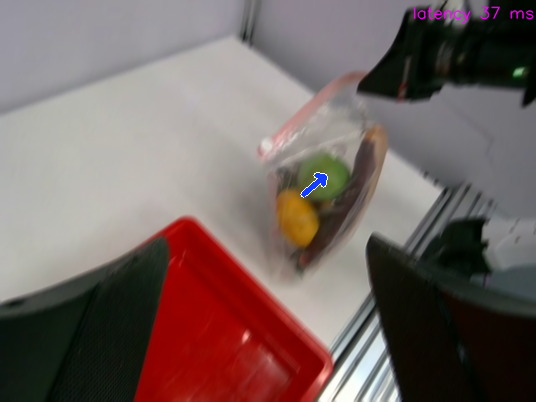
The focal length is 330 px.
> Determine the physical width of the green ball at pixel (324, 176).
about 7.2 cm
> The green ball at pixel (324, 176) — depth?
about 45.4 cm
